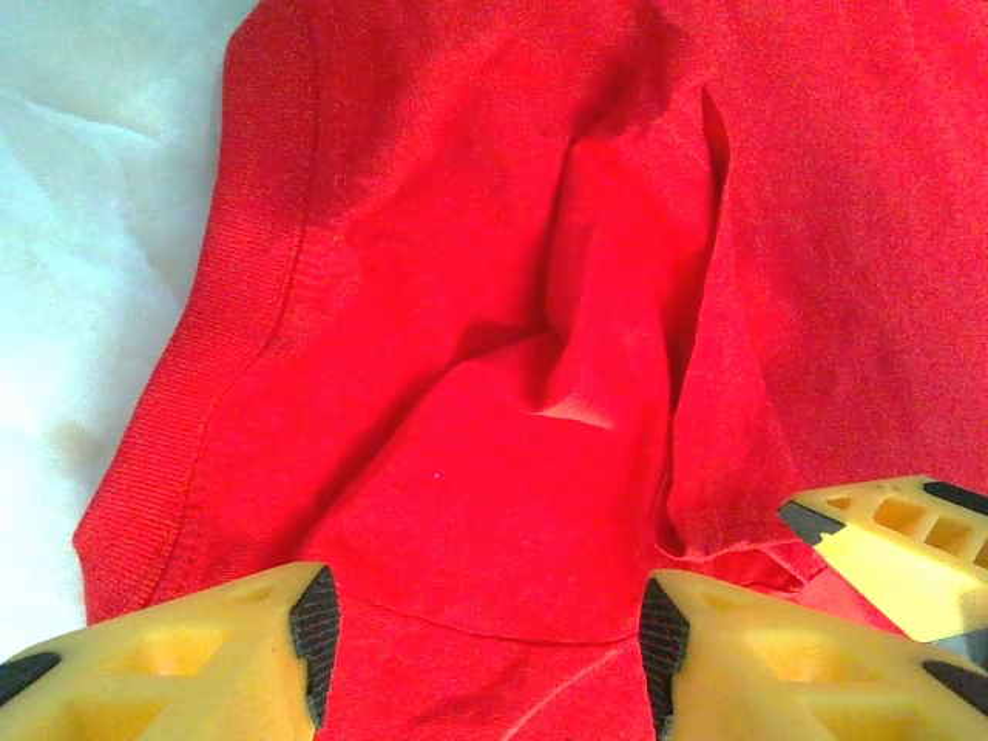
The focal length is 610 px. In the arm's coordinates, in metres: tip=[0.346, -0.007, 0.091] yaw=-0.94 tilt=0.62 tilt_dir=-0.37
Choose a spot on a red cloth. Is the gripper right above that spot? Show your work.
Red cloth: pixel (571, 281)
Going straight down, the gripper lands at: (337, 473)
Error right in the picture ≈ 0.065 m
Error up in the picture ≈ 0.050 m
Picture right, in the arm's axes = (cos(yaw), sin(yaw)) = (cos(-0.94), sin(-0.94)) = (0.590, -0.808)
Picture up, in the arm's axes = (-sin(yaw), cos(yaw)) = (0.808, 0.590)
Move = error right × picture right + error up × picture up = 0.065 × (0.590, -0.808) + 0.050 × (0.808, 0.590) = (0.079, -0.023) m
Goal = tip + move = (0.346, -0.007) + (0.079, -0.023) = (0.425, -0.030) m
Length of the move = √(0.079² + (-0.023)²) = 0.082 m
Lined up (within 0.02 m)? 0.082 ≥ 0.02, so no
